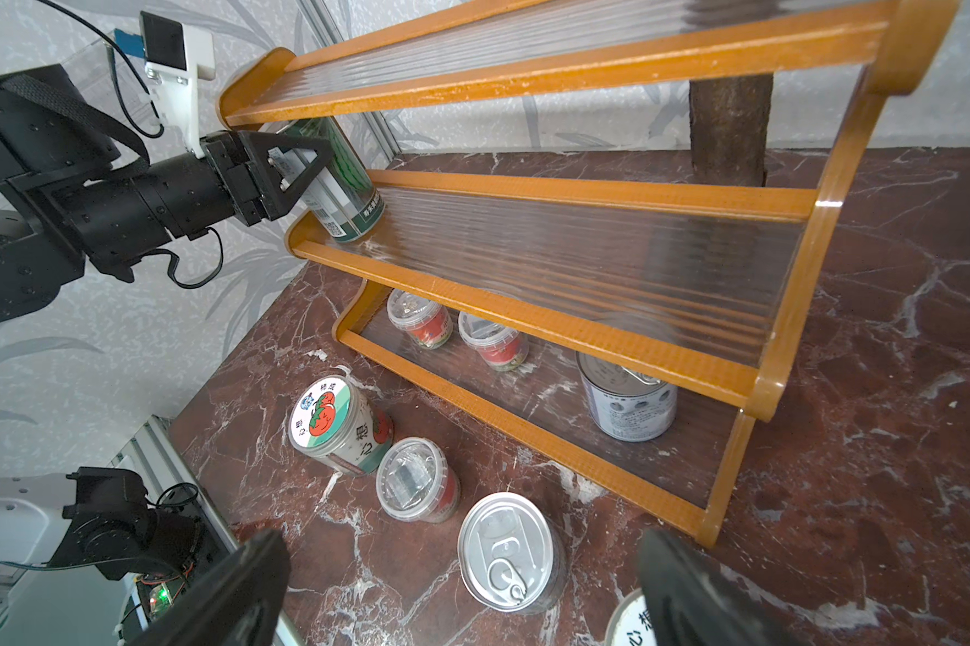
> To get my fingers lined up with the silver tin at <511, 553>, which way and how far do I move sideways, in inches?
right 1.4 inches
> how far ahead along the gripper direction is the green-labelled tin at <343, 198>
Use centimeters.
roughly 34.6 centimeters
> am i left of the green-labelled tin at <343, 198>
no
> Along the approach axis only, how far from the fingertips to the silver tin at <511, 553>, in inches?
roughly 4.7 inches
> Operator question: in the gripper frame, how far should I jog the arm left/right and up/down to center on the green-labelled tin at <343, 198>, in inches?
left 5.0 inches, then up 1.2 inches
